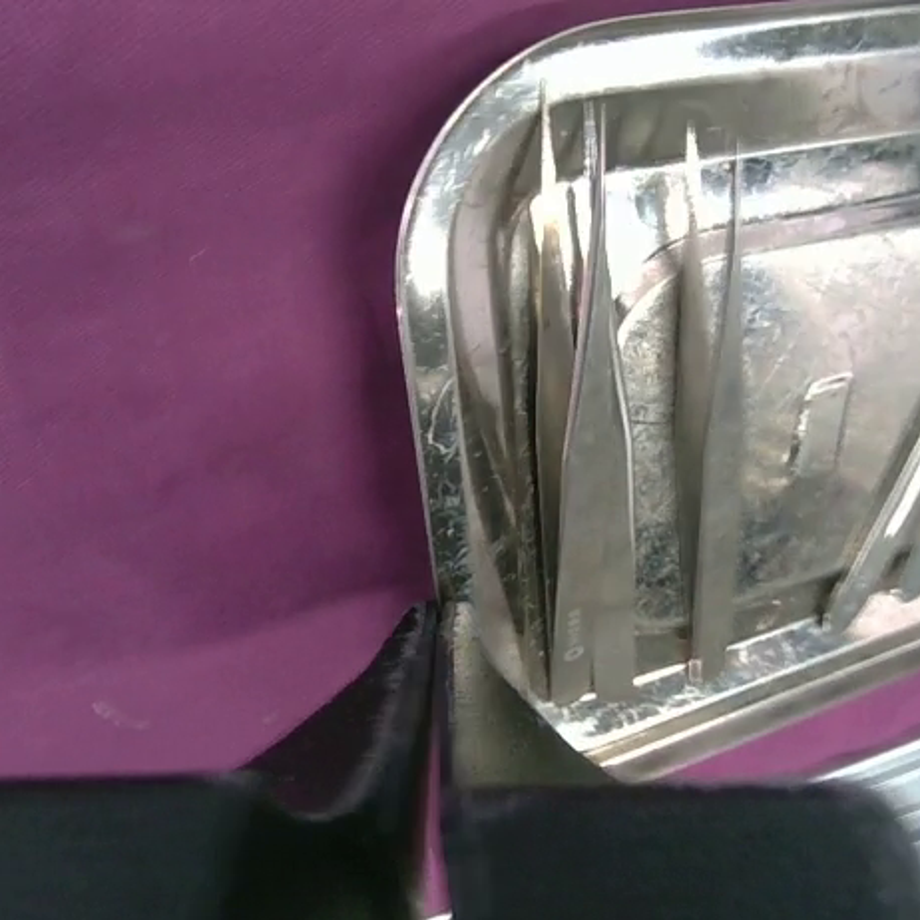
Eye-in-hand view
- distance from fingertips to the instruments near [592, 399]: 50 mm
